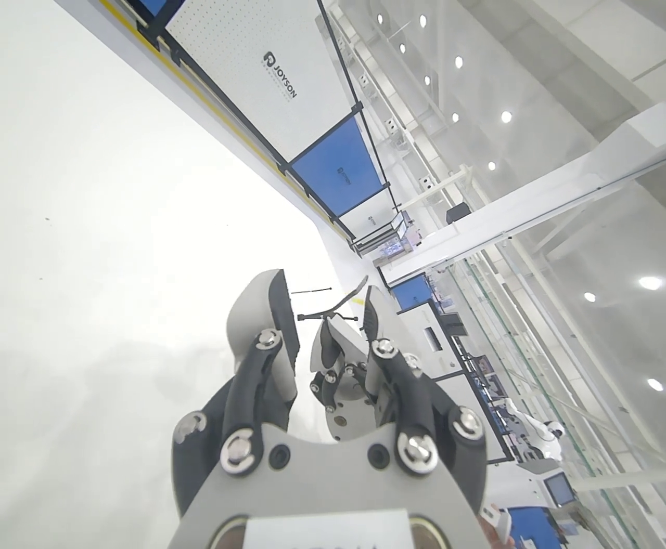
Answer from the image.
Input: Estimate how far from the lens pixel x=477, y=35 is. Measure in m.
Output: 2.81
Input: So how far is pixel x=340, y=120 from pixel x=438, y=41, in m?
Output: 3.01
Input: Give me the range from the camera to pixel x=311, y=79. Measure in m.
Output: 1.61
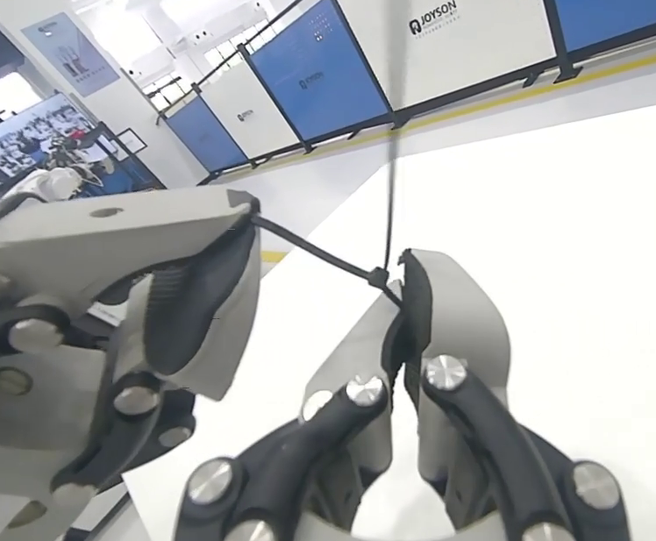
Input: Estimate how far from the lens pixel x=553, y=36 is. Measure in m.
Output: 1.56
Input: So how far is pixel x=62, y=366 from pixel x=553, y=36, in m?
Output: 2.10
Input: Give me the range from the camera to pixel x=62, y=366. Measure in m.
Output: 0.14
